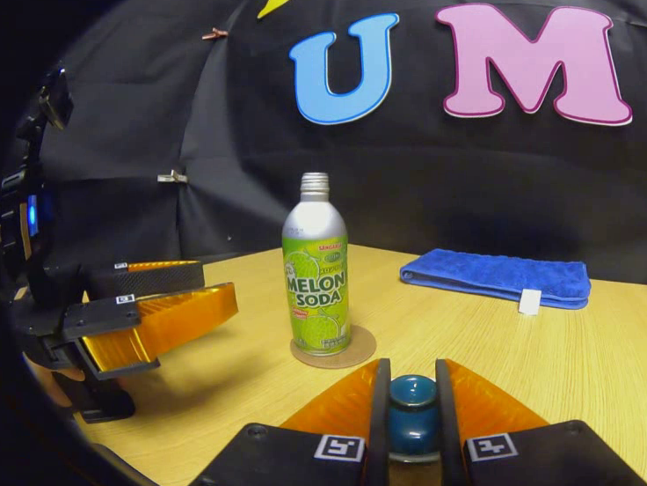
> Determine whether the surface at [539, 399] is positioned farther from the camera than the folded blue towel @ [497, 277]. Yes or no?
No
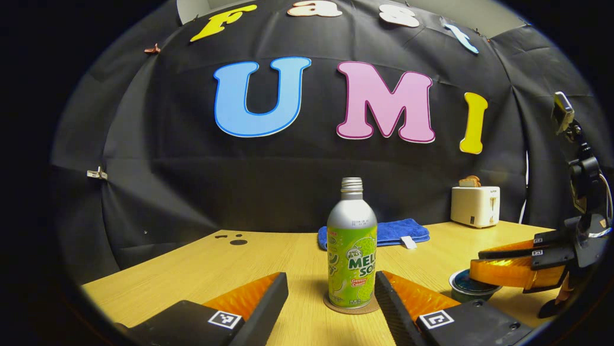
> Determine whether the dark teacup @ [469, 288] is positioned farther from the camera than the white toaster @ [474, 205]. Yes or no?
No
